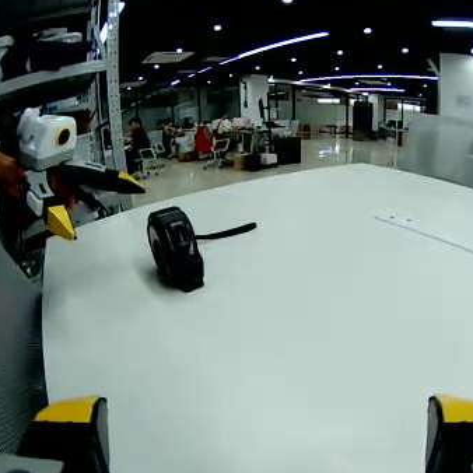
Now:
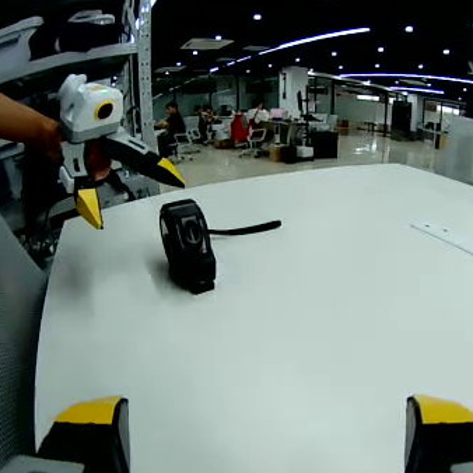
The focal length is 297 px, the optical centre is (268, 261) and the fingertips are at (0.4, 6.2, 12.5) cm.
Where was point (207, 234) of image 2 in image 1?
[194, 237]
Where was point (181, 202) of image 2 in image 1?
[166, 209]
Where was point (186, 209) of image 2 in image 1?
[173, 215]
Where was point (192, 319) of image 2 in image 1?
[183, 321]
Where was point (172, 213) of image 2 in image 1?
[161, 219]
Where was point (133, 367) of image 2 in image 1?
[128, 370]
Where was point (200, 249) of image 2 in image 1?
[189, 251]
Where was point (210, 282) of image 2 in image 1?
[200, 281]
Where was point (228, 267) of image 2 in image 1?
[212, 270]
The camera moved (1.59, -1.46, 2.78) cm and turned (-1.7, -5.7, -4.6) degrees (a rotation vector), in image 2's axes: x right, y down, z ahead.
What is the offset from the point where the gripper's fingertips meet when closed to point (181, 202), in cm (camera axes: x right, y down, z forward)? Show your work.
Match in image 1: (166, 209)
Lens distortion: small
Corrected for the turn = (166, 209) rotated by (1.7, 5.7, 4.6) degrees = (202, 195)
Parallax in x = 202 - 181 = 21 px
Pixels from centre = 202 - 268 = -66 px
Depth = (focal length * move right - pixels from centre * move ahead) / parallax = (297 * 1.59 - (-66) * 2.78) / 21 = (472.23 - (-183.48)) / 21 = 655.71 / 21 = 31.2 cm
Right of the camera ≈ -9.7 cm
Down from the camera ≈ -6.5 cm
From the fingertips = (right, down, depth) - fingertips = (-9.7, -6.5, 31.2) - (0.4, 6.2, 12.5) = (-10.1, -12.7, 18.7) cm
Between the fingers? no
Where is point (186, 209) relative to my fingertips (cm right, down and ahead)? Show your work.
Match in image 1: (173, 215)
Lens distortion: too large to triangulate
Depth by eye ≈ 30.8 cm
Right of the camera ≈ -8.9 cm
Down from the camera ≈ -5.6 cm
From the fingertips = (right, down, depth) - fingertips = (-8.9, -5.6, 30.8) - (0.4, 6.2, 12.5) = (-9.3, -11.8, 18.3) cm
Between the fingers? no
